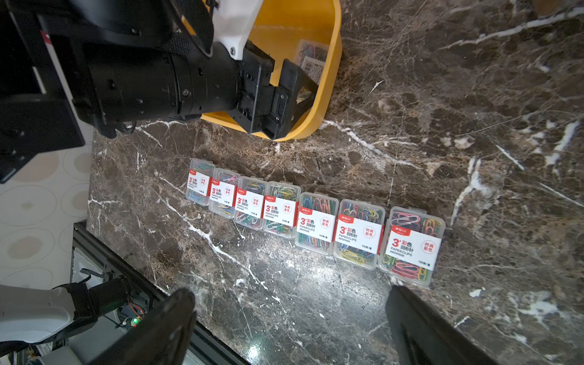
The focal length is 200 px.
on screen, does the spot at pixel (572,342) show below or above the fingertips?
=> below
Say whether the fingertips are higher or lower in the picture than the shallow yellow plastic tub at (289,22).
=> lower
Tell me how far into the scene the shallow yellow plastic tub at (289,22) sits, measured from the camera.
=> 28cm
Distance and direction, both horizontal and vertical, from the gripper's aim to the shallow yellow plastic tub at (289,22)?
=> 1cm to the left / 15cm up
